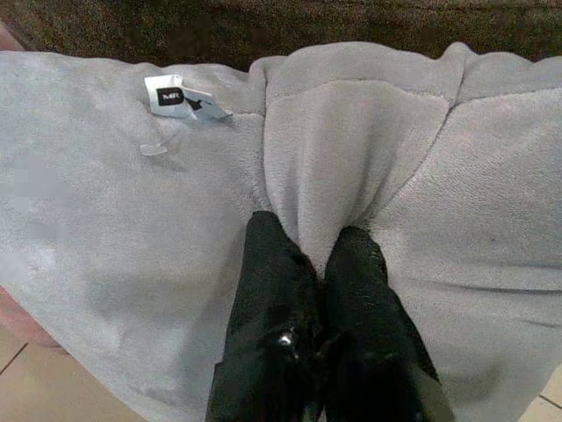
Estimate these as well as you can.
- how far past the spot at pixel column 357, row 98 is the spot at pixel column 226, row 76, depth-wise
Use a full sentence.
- The camera's distance to the spot at pixel column 226, row 76 is greater than its distance to the spot at pixel column 357, row 98 by 2.0 cm.
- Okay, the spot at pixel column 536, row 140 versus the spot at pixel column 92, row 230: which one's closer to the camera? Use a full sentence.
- Of the spot at pixel column 536, row 140 and the spot at pixel column 92, row 230, nearest the camera position is the spot at pixel column 536, row 140.
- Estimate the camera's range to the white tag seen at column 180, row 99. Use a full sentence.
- The white tag seen at column 180, row 99 appears at a camera distance of 10.0 cm.
